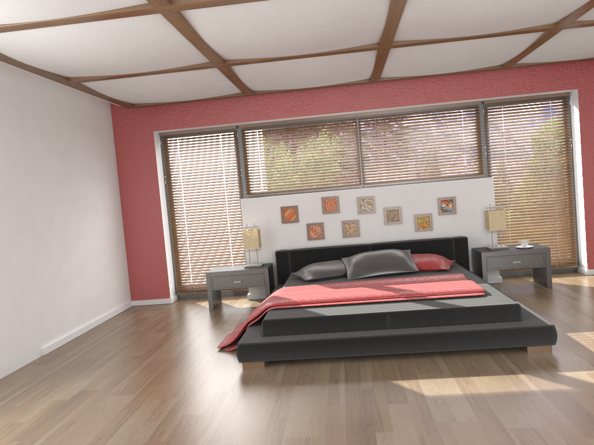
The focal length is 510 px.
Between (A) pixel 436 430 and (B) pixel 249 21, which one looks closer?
(A) pixel 436 430

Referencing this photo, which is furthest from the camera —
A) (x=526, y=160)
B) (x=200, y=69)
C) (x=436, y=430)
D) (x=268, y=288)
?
(x=526, y=160)

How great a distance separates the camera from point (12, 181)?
425cm

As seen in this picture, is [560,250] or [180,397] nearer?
[180,397]

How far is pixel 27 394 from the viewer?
353 centimetres

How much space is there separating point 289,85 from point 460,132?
2.17 meters

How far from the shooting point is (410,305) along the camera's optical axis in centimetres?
385

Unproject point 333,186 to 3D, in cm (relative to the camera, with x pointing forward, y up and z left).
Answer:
(622, 43, -44)

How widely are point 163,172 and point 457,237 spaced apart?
3.61 meters

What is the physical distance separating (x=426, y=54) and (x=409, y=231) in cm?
209

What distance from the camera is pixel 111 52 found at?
12.0 feet

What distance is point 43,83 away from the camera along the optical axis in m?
4.83

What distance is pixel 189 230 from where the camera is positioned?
641 centimetres

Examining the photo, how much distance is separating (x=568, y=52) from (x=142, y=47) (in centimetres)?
392

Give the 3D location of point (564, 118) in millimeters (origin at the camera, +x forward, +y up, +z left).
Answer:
(5985, 1211, -3108)

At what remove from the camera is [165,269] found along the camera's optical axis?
20.7 ft

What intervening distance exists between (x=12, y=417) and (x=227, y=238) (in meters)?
3.49

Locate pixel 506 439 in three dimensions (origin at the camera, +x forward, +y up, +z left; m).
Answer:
(2.38, -1.01, -0.97)

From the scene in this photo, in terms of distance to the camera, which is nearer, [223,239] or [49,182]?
[49,182]

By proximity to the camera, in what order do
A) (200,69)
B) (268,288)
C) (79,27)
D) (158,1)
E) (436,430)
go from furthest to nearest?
1. (268,288)
2. (200,69)
3. (79,27)
4. (158,1)
5. (436,430)

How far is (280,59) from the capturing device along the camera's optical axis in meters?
4.40

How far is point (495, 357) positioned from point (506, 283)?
2527 millimetres

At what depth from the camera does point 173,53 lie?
3893 mm
